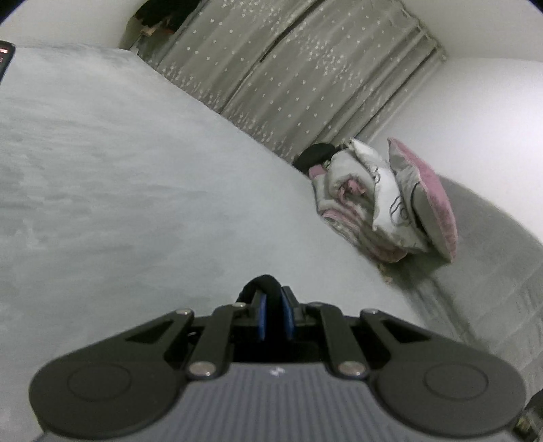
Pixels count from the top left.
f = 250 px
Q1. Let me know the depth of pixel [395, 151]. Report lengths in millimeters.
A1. 1201 mm

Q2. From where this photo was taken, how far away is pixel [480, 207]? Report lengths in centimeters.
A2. 99.2 cm

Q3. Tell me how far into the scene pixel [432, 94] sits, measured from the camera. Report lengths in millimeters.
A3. 1962 mm

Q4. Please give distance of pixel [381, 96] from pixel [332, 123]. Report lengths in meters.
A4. 0.634 m

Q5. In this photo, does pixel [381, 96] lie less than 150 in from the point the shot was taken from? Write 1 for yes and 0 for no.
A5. 1

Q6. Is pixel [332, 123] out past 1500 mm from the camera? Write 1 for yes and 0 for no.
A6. 1

